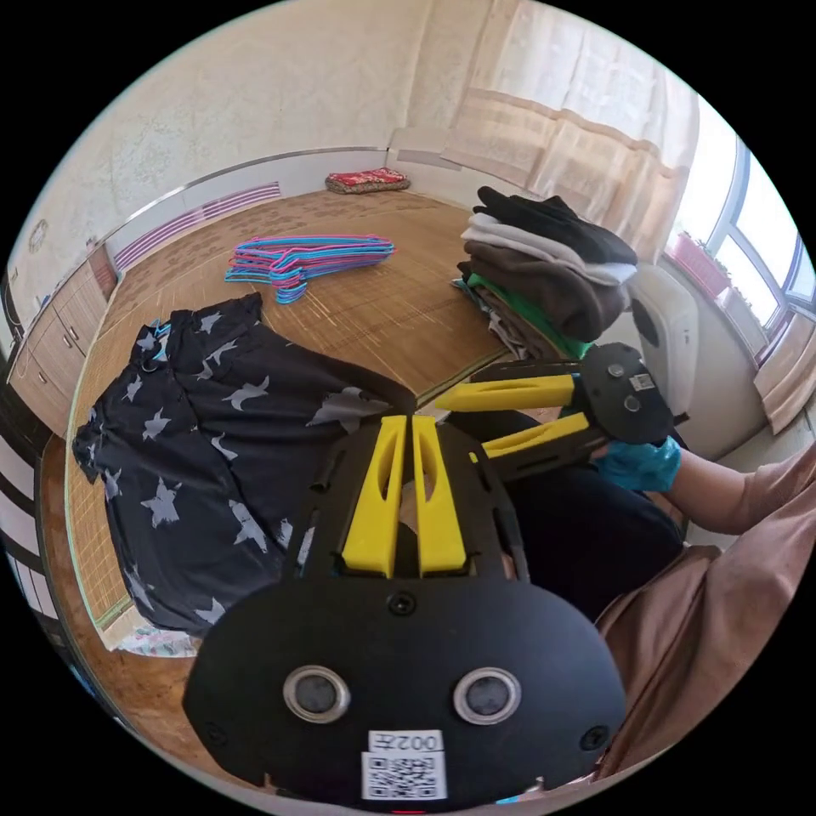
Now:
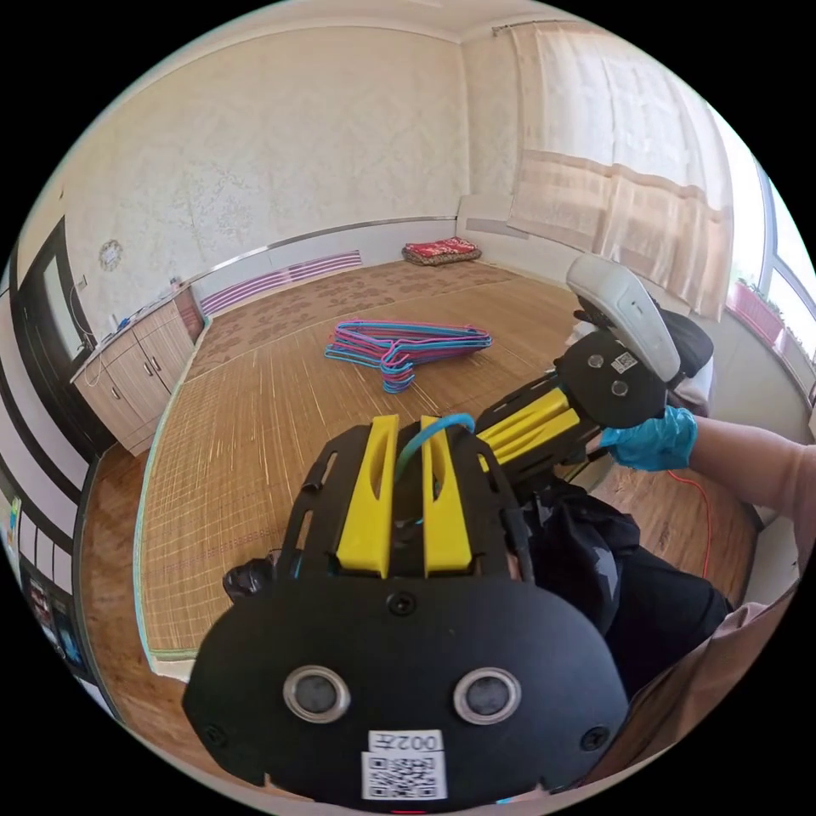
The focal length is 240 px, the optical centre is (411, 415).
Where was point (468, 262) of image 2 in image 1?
[394, 191]
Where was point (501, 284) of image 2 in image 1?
[425, 210]
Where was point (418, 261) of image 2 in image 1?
[340, 190]
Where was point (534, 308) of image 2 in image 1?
[454, 231]
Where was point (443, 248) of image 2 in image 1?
[368, 177]
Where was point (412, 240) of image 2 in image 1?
[337, 170]
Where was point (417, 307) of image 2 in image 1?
[328, 228]
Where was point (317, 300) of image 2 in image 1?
[228, 233]
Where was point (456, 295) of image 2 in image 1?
[373, 218]
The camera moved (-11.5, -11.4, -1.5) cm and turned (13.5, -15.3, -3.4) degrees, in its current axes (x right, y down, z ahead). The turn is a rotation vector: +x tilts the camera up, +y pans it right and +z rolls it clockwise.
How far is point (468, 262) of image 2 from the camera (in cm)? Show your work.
In image 1: (394, 191)
Lens distortion: too large to triangulate
Depth: about 214.7 cm
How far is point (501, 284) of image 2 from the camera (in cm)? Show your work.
In image 1: (425, 210)
Lens distortion: too large to triangulate
Depth: about 158.7 cm
